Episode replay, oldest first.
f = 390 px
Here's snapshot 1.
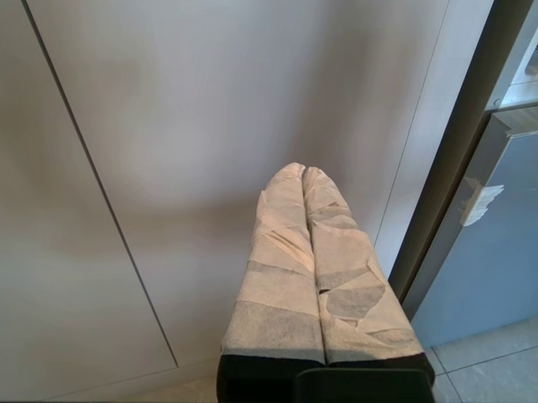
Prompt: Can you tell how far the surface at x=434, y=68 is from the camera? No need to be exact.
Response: 54 cm

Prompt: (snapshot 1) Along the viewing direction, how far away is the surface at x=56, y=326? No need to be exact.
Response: 71 cm

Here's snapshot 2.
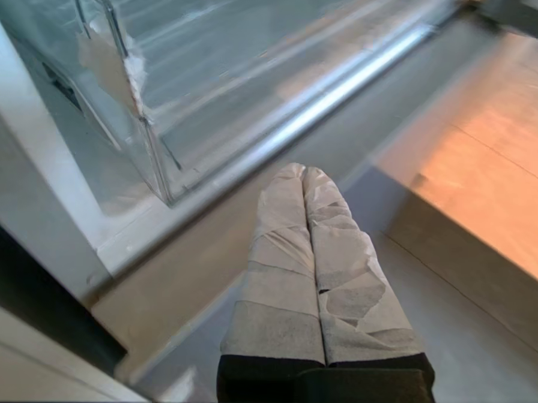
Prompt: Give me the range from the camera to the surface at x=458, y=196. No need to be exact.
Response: 135 cm

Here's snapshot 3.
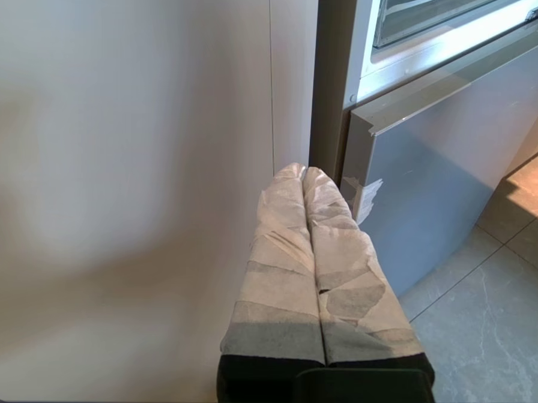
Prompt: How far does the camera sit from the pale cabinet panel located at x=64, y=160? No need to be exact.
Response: 36 cm

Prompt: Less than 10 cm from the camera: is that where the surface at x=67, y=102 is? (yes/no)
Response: No

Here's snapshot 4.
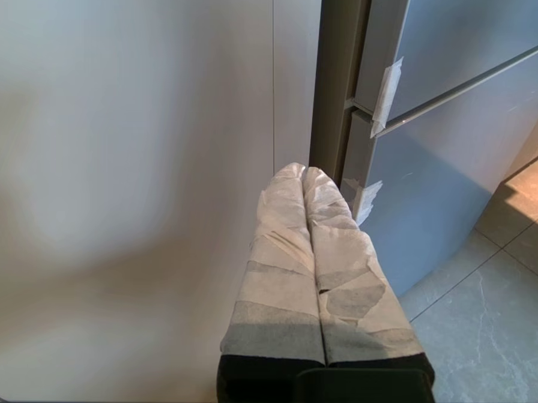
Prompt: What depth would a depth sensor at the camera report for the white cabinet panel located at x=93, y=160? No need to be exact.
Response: 38 cm

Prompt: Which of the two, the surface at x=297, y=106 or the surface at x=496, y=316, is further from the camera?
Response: The surface at x=496, y=316

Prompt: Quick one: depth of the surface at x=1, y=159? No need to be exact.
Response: 33 cm

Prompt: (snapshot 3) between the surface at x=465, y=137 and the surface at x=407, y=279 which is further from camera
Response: The surface at x=407, y=279

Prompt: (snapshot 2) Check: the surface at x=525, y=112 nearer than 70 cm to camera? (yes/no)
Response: No

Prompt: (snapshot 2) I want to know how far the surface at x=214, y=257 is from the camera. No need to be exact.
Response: 33 cm

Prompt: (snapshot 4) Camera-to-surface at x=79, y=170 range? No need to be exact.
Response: 38 cm

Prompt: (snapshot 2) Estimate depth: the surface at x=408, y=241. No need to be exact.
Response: 124 cm

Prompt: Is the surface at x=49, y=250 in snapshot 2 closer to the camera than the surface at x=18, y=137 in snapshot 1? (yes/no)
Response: Yes

